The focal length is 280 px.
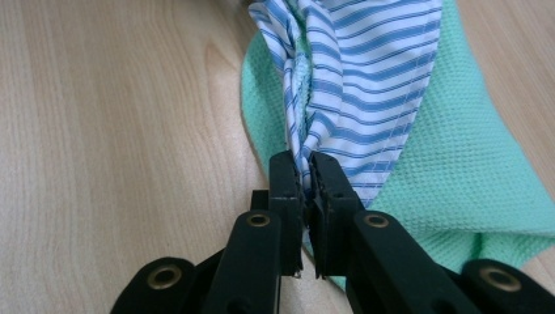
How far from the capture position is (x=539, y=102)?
0.175 m

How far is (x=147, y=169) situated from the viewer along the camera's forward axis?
117mm

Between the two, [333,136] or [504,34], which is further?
[504,34]

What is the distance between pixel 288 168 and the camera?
0.090m

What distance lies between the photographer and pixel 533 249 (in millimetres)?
112

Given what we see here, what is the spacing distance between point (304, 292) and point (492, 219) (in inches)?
3.28

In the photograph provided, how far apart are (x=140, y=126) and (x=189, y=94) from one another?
26 millimetres

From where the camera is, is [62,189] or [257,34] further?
[257,34]

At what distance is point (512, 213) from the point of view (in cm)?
11.8

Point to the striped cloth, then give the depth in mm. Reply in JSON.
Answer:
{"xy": [365, 72], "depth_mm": 123}

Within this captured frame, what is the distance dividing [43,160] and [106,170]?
2.4 cm

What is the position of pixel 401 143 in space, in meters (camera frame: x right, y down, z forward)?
(0.047, -0.005, 0.107)

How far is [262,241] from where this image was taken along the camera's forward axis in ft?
0.207

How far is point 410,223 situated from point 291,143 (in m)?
0.053

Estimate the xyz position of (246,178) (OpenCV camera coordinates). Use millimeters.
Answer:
(-13, 9, 124)

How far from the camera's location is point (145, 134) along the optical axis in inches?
4.79

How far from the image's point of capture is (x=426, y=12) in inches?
4.66

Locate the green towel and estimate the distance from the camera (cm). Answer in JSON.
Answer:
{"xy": [458, 170], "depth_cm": 12.5}

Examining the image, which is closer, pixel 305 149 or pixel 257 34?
pixel 305 149
